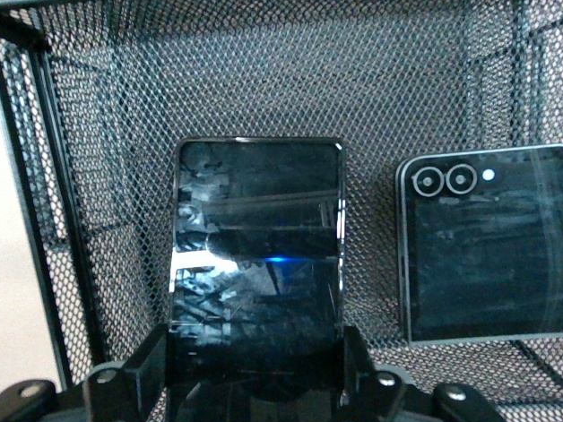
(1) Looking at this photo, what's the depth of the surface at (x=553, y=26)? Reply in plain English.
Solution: About 189mm.
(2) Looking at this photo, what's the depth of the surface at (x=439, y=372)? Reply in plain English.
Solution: About 202mm.
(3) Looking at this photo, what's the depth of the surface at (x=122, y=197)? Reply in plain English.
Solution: About 205mm.
